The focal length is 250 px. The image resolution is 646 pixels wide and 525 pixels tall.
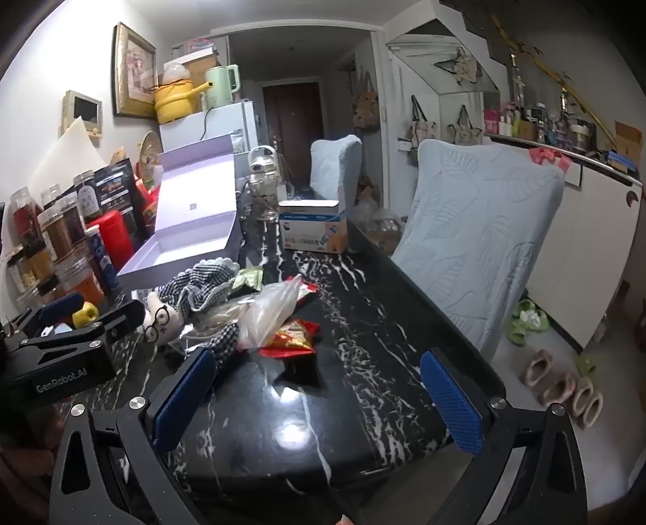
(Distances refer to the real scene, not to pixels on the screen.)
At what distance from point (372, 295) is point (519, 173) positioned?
426mm

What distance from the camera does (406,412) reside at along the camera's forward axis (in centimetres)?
17.8

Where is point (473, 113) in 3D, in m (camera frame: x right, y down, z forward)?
(1.618, -1.683, 1.793)

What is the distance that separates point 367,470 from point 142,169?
100.1 cm

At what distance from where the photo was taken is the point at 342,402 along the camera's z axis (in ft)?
0.644

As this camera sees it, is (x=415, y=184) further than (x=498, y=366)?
Yes

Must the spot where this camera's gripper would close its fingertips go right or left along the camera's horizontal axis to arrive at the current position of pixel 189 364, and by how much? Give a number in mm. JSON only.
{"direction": "left", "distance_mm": 55}

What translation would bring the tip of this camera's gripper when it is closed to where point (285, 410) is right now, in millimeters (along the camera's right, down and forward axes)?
(-29, 81, 64)

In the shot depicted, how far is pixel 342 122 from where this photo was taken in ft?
10.245

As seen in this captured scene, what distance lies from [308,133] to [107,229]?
3.970 m

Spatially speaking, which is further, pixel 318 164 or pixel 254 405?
pixel 318 164

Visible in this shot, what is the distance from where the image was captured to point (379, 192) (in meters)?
2.231

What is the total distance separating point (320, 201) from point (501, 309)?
408 millimetres

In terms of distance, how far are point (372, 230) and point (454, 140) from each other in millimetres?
1362

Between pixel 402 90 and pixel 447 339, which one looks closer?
pixel 447 339

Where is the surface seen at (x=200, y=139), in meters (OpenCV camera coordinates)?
(-0.588, -0.682, 1.011)

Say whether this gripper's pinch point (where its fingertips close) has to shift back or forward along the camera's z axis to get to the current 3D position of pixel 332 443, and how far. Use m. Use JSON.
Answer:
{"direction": "forward", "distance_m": 0.034}

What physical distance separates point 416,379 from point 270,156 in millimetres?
715

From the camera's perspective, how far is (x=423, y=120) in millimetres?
1789

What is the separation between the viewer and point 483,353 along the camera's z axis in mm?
422

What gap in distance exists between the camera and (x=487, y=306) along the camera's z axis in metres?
0.416

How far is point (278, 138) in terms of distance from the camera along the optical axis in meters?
3.594

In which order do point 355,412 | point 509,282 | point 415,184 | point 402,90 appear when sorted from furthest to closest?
point 415,184 → point 402,90 → point 509,282 → point 355,412

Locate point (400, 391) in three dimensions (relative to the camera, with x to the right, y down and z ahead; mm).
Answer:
(74, 105, 197)

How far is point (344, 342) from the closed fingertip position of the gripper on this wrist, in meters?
0.137

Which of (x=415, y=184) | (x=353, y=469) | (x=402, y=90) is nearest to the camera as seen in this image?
(x=353, y=469)

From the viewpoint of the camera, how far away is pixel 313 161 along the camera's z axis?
102.7 centimetres
